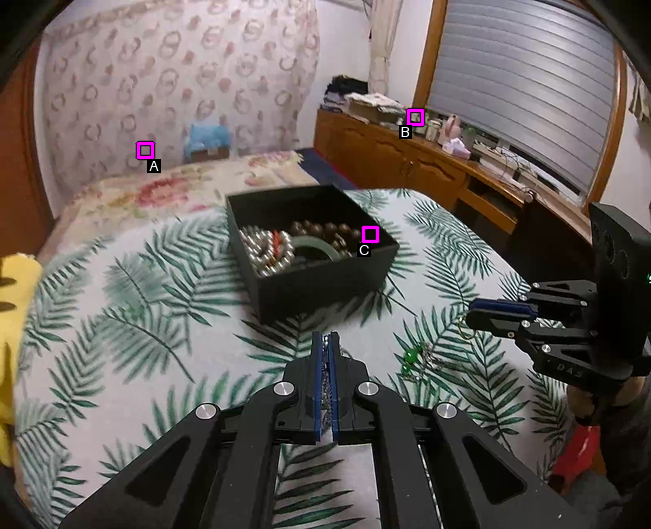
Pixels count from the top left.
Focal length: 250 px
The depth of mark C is 0.241 metres.
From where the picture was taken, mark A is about 1.374 metres away.
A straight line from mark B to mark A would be 2.076 metres long.
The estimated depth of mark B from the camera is 1.522 metres.
